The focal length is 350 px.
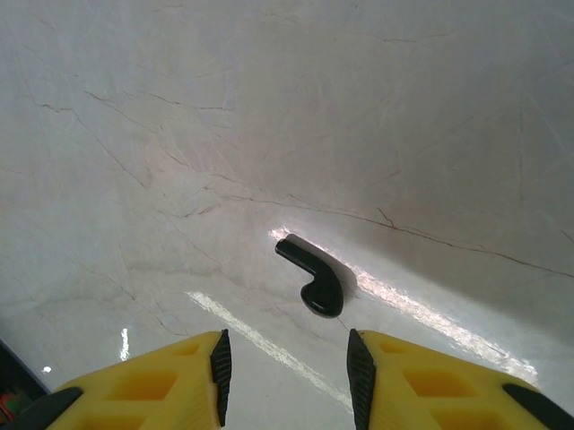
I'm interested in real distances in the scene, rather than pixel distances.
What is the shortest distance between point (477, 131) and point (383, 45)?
0.115 feet

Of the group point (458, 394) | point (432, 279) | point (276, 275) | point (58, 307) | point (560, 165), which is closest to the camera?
point (458, 394)

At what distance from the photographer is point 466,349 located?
0.357 ft

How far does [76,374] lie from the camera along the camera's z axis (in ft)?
0.83

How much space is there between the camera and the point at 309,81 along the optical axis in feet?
0.37

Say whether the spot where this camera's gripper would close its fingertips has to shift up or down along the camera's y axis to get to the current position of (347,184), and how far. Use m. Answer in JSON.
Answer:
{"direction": "up", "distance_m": 0.045}

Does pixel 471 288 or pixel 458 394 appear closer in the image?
pixel 458 394

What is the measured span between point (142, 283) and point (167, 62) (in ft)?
0.36

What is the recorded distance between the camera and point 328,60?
10.7cm

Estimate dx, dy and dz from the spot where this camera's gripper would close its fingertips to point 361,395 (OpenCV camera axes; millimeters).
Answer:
(16, 5, -15)

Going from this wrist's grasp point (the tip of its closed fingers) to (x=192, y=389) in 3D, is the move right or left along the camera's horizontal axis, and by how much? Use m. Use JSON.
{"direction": "left", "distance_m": 0.017}

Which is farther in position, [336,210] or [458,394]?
[336,210]

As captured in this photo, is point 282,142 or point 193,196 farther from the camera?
point 193,196

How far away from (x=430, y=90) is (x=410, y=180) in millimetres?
26

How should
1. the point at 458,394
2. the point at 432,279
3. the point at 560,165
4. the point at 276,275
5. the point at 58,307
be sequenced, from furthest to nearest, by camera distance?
the point at 58,307 → the point at 276,275 → the point at 432,279 → the point at 560,165 → the point at 458,394

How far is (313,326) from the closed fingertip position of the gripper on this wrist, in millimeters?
45

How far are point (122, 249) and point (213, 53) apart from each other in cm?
11.3

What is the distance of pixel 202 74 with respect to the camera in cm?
13.2

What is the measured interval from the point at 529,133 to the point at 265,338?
0.388ft

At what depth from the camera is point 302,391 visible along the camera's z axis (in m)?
0.15

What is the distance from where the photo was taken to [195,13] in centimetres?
12.7

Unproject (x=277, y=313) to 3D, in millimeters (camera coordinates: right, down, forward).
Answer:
(-2, 39, 143)

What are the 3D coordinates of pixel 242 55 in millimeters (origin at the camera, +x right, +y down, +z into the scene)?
(-14, -56, 121)

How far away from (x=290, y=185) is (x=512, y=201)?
0.07m

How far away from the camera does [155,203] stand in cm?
16.3

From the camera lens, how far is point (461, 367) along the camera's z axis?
0.220 feet

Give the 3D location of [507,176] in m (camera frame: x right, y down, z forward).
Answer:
(0.059, -0.011, 0.092)
